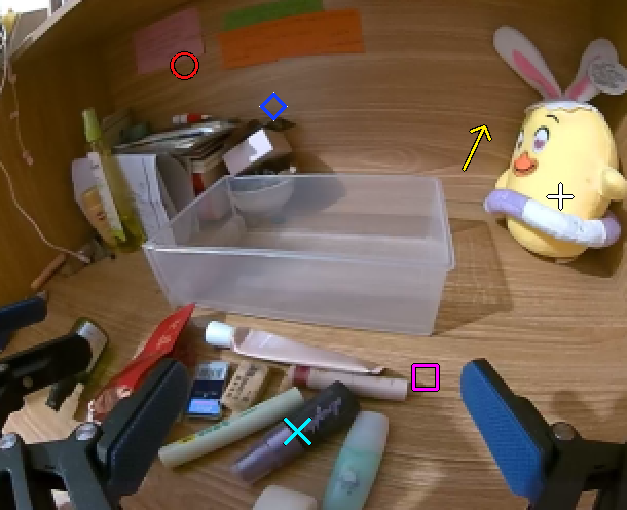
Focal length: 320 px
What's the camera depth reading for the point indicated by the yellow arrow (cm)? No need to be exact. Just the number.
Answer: 36
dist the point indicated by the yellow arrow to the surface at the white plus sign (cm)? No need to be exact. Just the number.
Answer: 17
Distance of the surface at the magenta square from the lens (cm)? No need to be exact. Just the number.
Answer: 21
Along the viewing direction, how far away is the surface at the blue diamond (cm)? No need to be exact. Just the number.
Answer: 44
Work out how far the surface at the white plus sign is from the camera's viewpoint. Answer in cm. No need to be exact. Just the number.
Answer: 24
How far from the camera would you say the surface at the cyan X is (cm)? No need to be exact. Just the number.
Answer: 17
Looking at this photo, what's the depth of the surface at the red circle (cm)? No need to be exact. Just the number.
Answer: 43
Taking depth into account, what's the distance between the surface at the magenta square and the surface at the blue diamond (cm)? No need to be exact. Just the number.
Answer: 40
